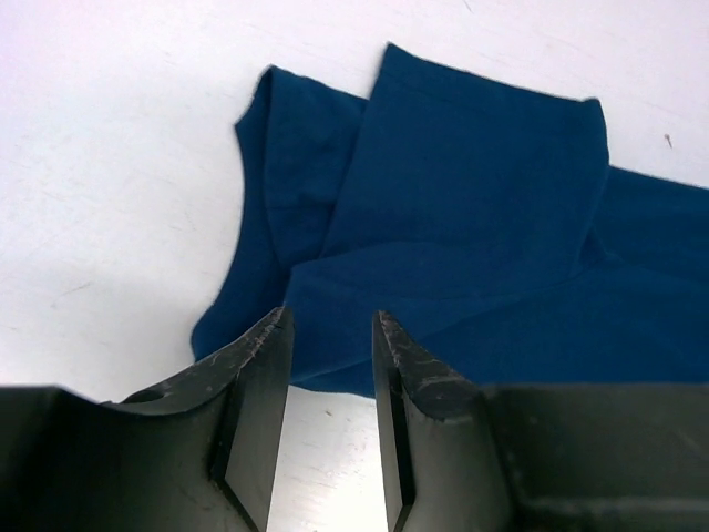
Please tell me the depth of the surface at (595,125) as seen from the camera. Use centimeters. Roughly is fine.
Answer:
30 cm
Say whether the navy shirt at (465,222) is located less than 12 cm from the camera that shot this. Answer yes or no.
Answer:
No
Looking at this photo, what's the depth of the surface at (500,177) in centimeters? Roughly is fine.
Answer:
29 cm
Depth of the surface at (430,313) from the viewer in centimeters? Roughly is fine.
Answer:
26 cm
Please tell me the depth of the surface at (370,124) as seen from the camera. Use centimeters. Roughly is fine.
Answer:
29 cm
